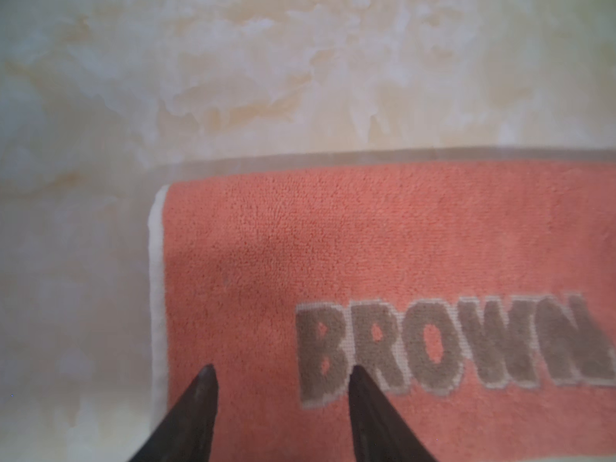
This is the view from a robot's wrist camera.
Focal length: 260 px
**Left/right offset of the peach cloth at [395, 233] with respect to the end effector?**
5.3 cm right or so.

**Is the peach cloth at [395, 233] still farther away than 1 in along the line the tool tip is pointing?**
yep

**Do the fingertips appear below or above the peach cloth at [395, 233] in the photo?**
The fingertips appear below the peach cloth at [395, 233] in the photo.

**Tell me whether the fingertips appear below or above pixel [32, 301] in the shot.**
The fingertips appear below pixel [32, 301] in the shot.

